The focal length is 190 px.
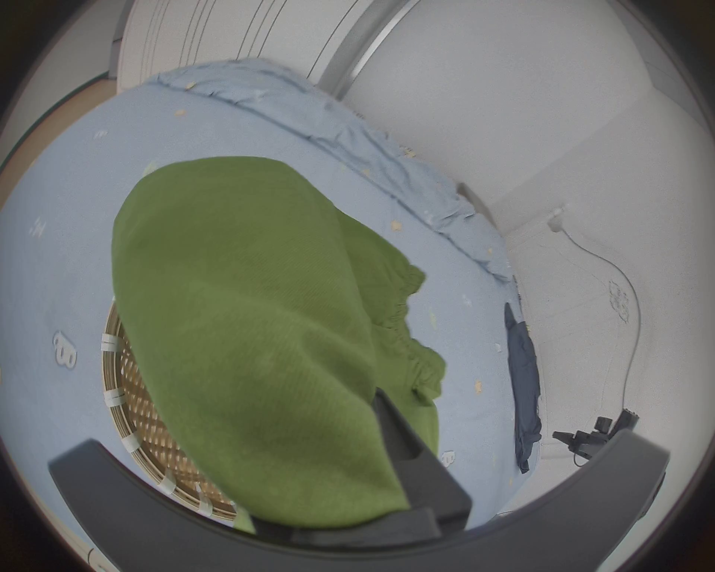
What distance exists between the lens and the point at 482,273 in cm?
70.5

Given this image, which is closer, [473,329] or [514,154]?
[473,329]

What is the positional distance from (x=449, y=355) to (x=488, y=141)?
1604 millimetres

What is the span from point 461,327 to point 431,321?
0.130 metres

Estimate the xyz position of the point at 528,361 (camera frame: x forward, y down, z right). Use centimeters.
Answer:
(70.5, 36.0, 82.7)

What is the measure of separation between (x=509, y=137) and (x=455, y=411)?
1.782 metres

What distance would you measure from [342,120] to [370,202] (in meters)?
0.289

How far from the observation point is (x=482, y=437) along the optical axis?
0.348m

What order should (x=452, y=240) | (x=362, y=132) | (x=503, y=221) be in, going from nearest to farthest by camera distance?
1. (x=362, y=132)
2. (x=452, y=240)
3. (x=503, y=221)

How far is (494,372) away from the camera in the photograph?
47.8 centimetres

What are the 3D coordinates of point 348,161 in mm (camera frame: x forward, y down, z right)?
(468, -339, -24)

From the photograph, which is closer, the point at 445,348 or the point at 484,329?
the point at 445,348

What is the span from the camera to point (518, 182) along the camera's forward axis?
1.240 m

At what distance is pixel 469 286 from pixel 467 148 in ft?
4.163

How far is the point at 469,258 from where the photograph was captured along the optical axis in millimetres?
679

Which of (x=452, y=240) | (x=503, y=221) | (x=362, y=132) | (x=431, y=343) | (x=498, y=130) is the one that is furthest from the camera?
(x=503, y=221)

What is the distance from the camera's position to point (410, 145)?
3.990ft

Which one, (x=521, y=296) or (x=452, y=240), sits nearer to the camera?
(x=452, y=240)

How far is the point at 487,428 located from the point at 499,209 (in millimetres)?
1754

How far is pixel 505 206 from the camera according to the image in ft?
4.422

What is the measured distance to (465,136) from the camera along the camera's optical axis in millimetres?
1070

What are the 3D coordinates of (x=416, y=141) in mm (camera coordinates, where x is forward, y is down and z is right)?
(1191, -1077, 437)

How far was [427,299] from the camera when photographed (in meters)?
0.413
